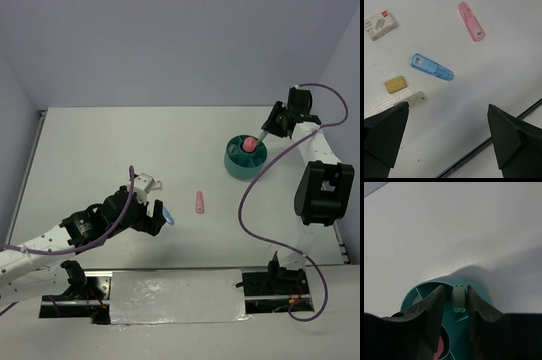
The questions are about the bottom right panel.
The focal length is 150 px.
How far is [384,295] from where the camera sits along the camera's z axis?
0.389 m

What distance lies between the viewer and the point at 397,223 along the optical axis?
1.134ft

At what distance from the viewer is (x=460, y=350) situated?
226 mm

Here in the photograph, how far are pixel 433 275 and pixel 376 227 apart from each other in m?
0.200

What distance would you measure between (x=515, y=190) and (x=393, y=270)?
1.025 ft

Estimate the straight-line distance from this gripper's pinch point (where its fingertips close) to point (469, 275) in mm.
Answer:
140

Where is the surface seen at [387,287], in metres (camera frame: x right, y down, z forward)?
(-0.169, 0.041, 0.382)

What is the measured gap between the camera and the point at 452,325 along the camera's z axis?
0.196 meters

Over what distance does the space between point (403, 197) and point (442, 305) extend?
30.1 cm

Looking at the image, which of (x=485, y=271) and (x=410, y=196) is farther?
(x=410, y=196)

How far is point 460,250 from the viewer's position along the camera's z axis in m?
0.288

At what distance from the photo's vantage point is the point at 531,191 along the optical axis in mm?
226

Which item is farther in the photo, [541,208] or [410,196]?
[410,196]

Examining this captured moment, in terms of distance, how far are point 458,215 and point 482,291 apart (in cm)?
15.2

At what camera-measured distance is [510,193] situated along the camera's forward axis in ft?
0.787

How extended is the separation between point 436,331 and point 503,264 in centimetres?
19.6

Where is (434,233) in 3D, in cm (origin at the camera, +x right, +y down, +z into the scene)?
(-3.9, -8.0, 30.8)

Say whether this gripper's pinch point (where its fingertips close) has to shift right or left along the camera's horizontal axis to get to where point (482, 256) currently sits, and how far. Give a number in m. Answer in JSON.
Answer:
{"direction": "right", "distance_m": 0.054}

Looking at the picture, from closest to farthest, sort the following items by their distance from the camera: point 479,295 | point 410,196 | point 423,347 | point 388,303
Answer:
1. point 423,347
2. point 479,295
3. point 410,196
4. point 388,303

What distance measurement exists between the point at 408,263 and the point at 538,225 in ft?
0.903

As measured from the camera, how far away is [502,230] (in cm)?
25.2

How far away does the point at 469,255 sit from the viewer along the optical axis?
0.925 feet

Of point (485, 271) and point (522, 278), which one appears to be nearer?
point (522, 278)

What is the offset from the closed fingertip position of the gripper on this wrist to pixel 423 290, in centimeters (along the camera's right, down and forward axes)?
(-4.8, 1.2, 8.0)

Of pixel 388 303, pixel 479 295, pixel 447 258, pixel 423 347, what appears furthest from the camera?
pixel 388 303

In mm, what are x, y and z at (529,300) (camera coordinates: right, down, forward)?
(133, 51, 246)

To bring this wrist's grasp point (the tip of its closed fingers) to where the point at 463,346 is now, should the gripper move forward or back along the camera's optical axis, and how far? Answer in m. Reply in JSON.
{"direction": "forward", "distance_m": 0.085}
